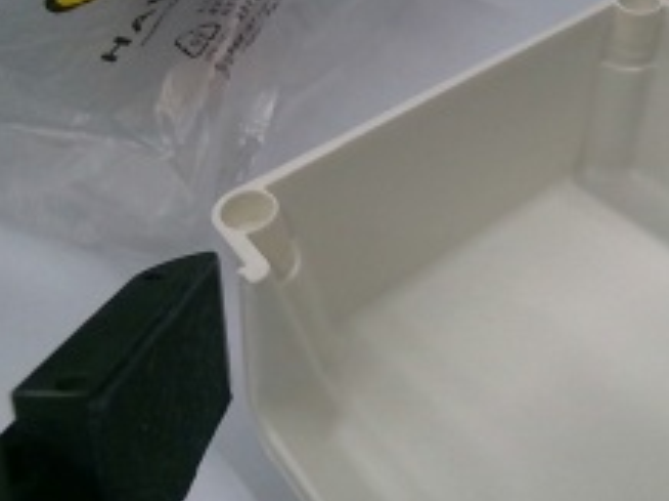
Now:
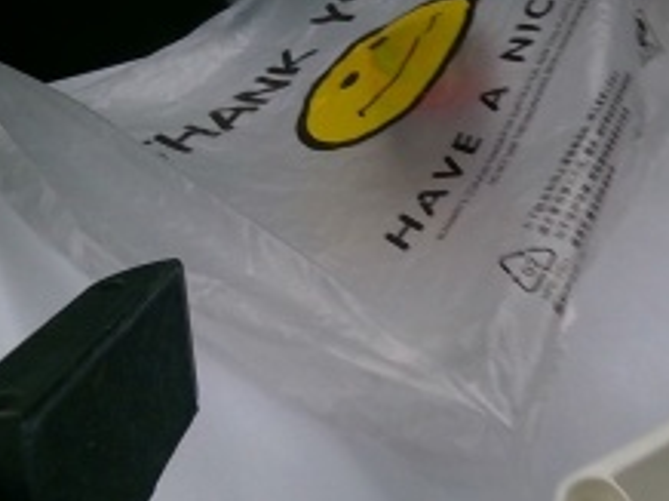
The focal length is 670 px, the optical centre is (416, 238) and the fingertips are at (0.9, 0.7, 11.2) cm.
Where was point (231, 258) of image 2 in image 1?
out of view
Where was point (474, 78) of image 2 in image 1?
out of view
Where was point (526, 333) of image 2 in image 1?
[190, 88]
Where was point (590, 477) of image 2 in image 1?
[245, 191]
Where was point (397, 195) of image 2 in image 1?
[117, 25]
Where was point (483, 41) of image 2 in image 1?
out of view
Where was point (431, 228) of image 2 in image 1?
[136, 40]
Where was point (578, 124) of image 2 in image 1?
out of view
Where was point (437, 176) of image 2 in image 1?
[150, 3]
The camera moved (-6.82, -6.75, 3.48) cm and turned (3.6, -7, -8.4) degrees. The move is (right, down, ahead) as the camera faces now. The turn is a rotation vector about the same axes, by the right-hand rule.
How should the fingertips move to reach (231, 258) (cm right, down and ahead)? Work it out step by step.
Same point in image 1: out of view, so can't triangulate
Depth by eye ≈ 24.2 cm
Right of the camera = (x - centre x) × depth / focal length = (231 - 416) × 24.2 / 670 = -6.7 cm
Down from the camera = (y - centre y) × depth / focal length = (258 - 238) × 24.2 / 670 = 0.7 cm
From the fingertips = (right, down, depth) - fingertips = (-6.7, 0.7, 24.2) - (0.9, 0.7, 11.2) = (-7.6, 0.0, 13.0) cm
Is that point where the fingertips would close? no
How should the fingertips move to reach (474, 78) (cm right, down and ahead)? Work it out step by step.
Same point in image 1: out of view, so can't triangulate
Depth by eye ≈ 28.1 cm
Right of the camera = (x - centre x) × depth / focal length = (474 - 416) × 28.1 / 670 = 2.4 cm
Down from the camera = (y - centre y) × depth / focal length = (78 - 238) × 28.1 / 670 = -6.7 cm
From the fingertips = (right, down, depth) - fingertips = (2.4, -6.7, 28.1) - (0.9, 0.7, 11.2) = (1.5, -7.4, 16.9) cm
Is that point where the fingertips would close? no
